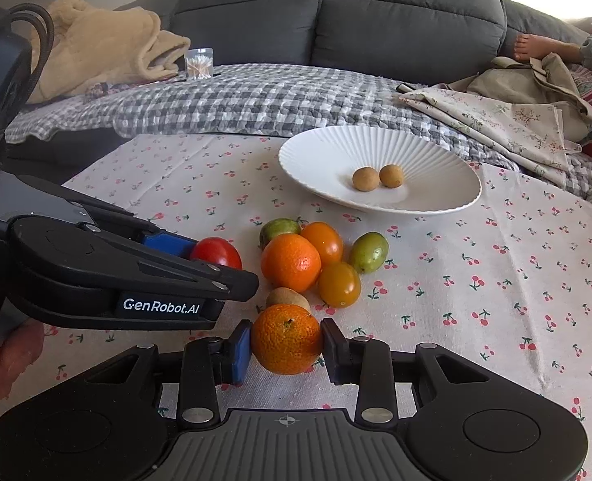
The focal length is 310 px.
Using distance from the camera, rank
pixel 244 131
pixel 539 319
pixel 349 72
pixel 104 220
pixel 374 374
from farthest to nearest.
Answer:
pixel 349 72, pixel 244 131, pixel 539 319, pixel 104 220, pixel 374 374

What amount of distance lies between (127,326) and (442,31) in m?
0.977

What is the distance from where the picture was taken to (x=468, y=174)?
29.3 cm

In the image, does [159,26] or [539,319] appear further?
[159,26]

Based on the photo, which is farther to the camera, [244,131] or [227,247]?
[244,131]

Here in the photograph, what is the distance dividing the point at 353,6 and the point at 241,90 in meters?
0.607

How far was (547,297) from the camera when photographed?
19.7 cm

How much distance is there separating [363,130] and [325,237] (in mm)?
225

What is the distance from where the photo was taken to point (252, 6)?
2.704 ft

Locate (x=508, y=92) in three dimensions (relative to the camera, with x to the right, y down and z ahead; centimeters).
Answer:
(47.4, -33.3, 50.1)

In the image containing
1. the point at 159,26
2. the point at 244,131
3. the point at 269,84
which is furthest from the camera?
the point at 159,26

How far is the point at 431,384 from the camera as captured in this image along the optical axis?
0.217 feet

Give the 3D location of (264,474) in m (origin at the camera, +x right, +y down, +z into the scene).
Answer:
(-0.005, 0.039, 0.040)

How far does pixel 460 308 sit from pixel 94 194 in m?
0.425

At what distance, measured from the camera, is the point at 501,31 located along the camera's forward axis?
1.965 ft

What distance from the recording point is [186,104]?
1.612ft

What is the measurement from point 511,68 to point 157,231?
856 mm

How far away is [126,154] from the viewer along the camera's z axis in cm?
43.9

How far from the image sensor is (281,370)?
118mm

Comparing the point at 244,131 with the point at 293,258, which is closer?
the point at 293,258

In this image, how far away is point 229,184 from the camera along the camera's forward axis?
34.1 cm

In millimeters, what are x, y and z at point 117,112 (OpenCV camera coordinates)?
(-380, -279, 535)

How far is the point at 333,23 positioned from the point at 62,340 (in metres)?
1.015
